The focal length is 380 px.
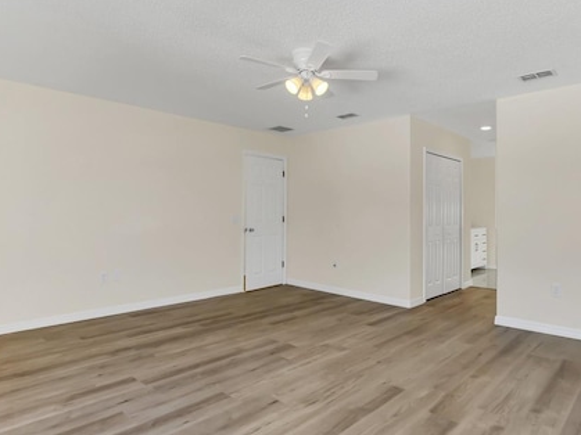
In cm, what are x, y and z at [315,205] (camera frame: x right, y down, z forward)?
(44, -20, 620)

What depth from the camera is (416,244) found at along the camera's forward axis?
200 inches

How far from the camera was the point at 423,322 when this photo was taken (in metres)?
4.32

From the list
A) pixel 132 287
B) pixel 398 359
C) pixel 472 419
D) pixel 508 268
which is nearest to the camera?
pixel 472 419

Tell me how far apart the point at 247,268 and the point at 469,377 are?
12.7ft

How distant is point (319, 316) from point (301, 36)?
125 inches

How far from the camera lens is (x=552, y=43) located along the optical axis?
2739 mm

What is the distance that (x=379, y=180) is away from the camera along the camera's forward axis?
5.30 metres

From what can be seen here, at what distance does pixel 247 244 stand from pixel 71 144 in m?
2.74

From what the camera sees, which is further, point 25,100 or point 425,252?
point 425,252

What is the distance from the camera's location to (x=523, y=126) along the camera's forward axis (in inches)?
155

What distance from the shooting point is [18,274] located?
13.8ft

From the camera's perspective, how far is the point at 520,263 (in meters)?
4.00

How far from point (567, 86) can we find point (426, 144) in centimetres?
189

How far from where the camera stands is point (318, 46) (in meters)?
2.58

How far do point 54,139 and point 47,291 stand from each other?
66.7 inches

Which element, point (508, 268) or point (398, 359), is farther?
point (508, 268)

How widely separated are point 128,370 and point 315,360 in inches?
59.7

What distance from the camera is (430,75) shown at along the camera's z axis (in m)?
3.49

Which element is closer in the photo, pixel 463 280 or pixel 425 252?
pixel 425 252

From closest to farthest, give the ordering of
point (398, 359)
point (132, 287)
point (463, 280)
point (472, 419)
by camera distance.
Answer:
point (472, 419) → point (398, 359) → point (132, 287) → point (463, 280)

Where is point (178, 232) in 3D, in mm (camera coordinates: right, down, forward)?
(-1532, 197, 5365)

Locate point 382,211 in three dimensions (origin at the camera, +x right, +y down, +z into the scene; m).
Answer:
(1.32, -0.09, 5.27)
